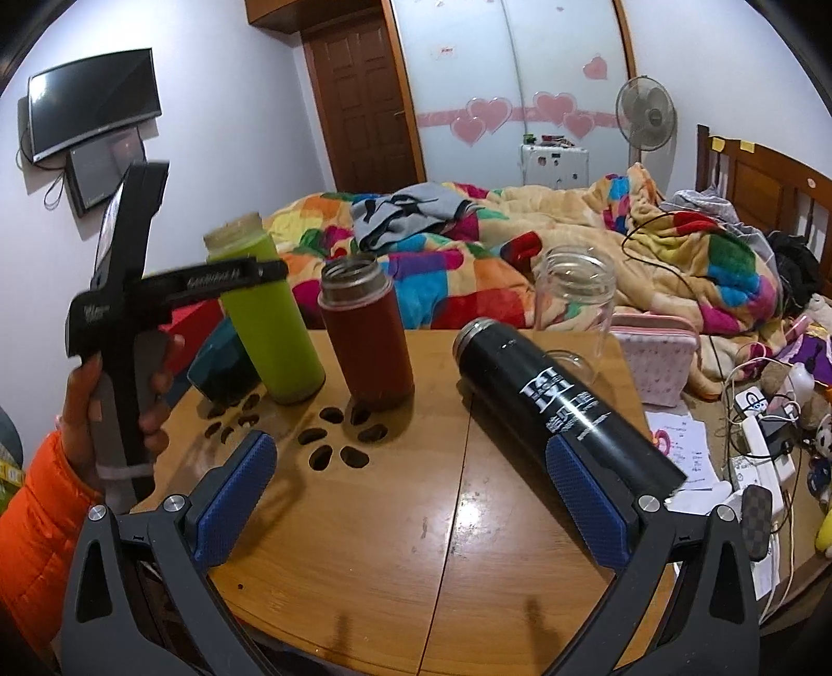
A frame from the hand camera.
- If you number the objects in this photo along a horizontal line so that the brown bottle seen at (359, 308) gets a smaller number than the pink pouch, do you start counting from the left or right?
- left
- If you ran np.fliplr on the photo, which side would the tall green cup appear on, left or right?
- right
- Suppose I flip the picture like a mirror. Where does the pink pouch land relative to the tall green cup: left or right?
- left
